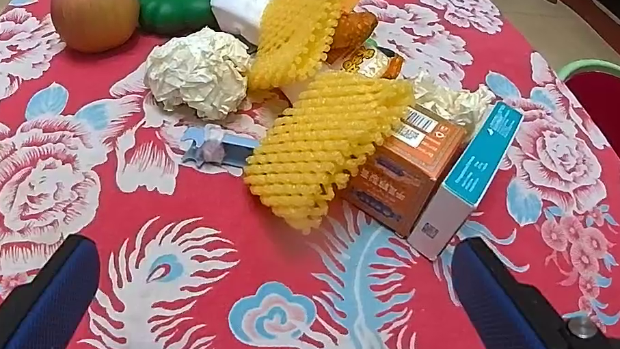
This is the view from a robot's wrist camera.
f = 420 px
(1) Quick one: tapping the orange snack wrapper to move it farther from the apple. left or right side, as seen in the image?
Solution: Left.
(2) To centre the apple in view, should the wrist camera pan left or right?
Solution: Left.
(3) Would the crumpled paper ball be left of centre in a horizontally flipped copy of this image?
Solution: No.
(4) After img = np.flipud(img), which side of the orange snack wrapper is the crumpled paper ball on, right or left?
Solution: Left.
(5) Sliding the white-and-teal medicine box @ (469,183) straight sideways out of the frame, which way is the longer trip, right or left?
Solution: Left.
